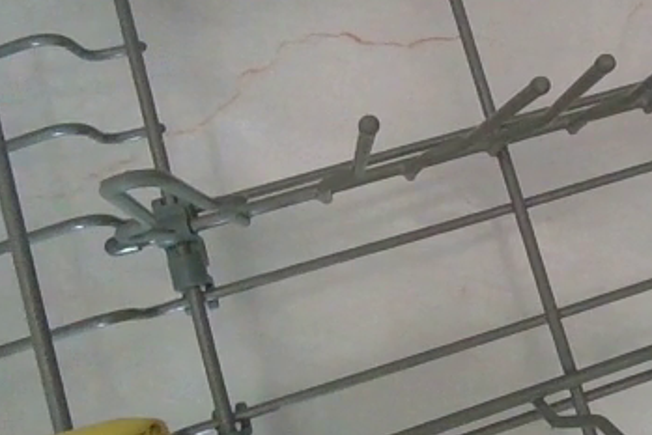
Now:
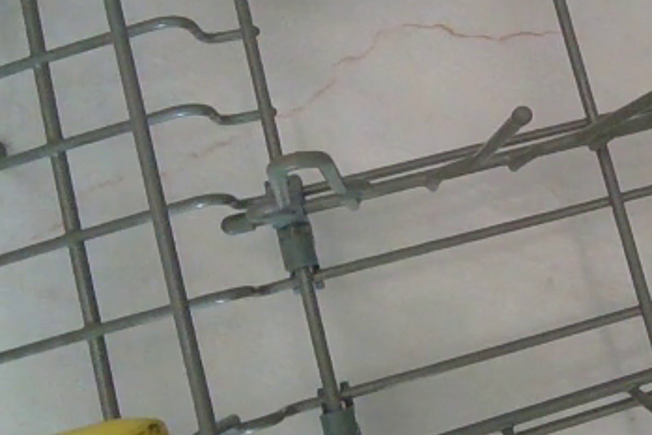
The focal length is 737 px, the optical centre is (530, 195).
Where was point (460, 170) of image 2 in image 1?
[344, 183]
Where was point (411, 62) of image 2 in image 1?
[314, 72]
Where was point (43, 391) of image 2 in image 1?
out of view
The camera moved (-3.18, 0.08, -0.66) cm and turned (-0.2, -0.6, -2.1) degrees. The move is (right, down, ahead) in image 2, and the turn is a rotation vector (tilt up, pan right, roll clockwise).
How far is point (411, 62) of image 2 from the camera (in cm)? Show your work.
Same point in image 1: (314, 72)
Lens distortion: small
Corrected for the turn = (314, 72) rotated by (0.2, 0.6, 2.1) degrees = (327, 62)
Disparity in x = 327 - 411 = -84 px
Pixels from centre = 327 - 530 = -203 px
Depth = (focal length * move right - pixels from centre * move ahead) / disparity = (737 * (-3.18) - (-203) * (-0.66)) / (-84) = (-2343.66 - 133.98) / (-84) = -2477.64 / (-84) = 29.5 cm
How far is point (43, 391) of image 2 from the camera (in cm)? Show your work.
Same point in image 1: out of view, so can't triangulate
Depth ~ 25.2 cm
